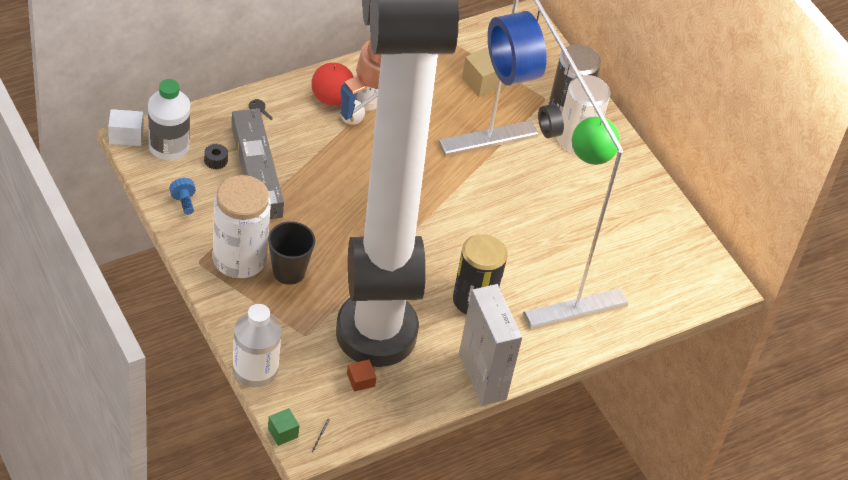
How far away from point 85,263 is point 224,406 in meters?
1.256

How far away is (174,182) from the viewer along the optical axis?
282.8 cm

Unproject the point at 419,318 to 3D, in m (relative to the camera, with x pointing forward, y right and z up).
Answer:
(2.758, -0.007, -0.115)

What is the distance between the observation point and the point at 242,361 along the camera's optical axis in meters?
2.613

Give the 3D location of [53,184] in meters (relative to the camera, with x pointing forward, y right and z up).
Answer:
(2.280, -0.450, 0.067)

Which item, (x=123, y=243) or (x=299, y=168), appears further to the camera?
(x=123, y=243)

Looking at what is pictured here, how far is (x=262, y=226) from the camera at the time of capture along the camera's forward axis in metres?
2.691

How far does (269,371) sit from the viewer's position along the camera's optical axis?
2.634m

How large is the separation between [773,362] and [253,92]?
123.3cm

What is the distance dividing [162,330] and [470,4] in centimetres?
111.4

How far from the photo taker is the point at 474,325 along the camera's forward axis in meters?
2.629

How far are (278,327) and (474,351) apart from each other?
28.1 centimetres

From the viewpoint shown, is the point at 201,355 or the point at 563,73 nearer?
the point at 563,73

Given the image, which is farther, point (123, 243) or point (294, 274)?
point (123, 243)

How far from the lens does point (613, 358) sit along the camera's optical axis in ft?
9.030

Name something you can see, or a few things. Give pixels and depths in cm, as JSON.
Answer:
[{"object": "jar", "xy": [241, 226], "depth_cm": 266.8}, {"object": "bottle", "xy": [256, 347], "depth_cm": 257.9}]

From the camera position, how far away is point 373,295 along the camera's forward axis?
2580 millimetres

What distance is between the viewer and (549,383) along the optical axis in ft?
8.897
